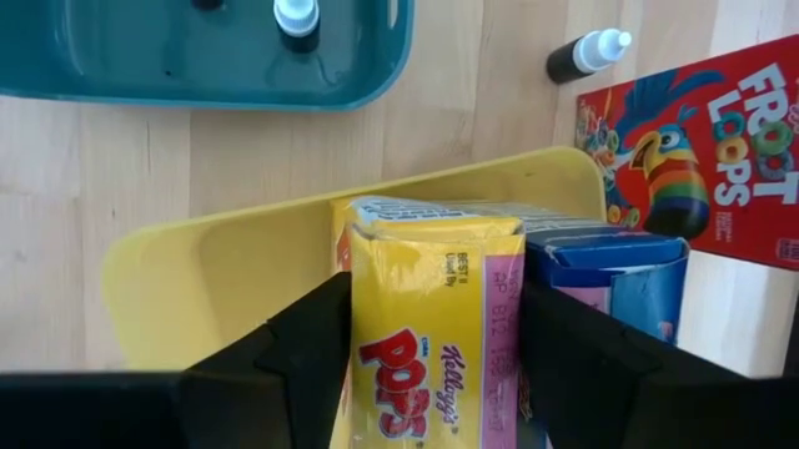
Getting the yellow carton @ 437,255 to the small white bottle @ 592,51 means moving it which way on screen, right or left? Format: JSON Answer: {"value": "right"}
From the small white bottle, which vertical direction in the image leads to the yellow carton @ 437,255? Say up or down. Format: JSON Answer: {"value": "down"}
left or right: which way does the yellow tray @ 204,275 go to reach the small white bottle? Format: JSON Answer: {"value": "right"}
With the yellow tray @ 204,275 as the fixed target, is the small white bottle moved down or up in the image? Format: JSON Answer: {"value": "down"}
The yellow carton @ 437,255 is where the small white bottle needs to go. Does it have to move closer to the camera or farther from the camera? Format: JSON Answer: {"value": "closer"}
